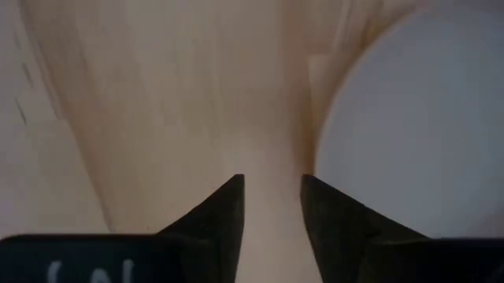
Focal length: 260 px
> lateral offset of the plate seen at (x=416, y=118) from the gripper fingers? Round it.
Right 10 cm.
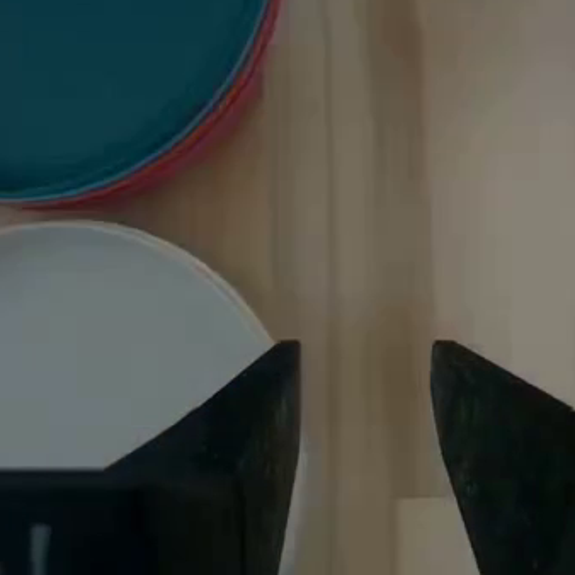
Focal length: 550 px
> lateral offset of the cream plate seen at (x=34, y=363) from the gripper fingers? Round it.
Left 13 cm.
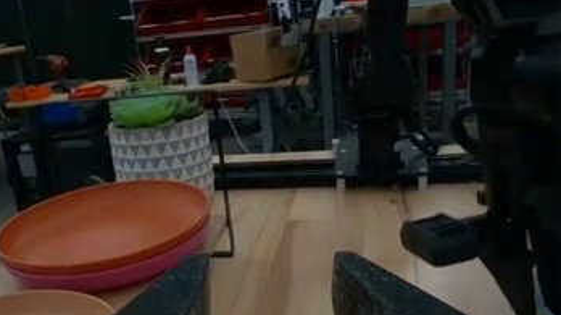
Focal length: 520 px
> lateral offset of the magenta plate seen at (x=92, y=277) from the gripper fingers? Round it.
Left 13 cm.
